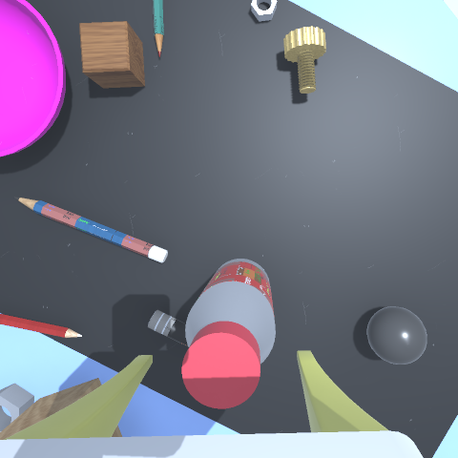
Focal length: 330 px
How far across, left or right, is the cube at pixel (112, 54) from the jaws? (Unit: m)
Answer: 0.081 left
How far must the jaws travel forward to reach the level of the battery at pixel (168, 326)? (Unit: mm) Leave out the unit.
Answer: 99
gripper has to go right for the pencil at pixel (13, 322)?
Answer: nope
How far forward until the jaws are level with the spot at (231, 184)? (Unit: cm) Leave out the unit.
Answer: 11.6
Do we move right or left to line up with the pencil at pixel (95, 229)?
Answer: left
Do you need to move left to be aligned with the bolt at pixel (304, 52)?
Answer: nope
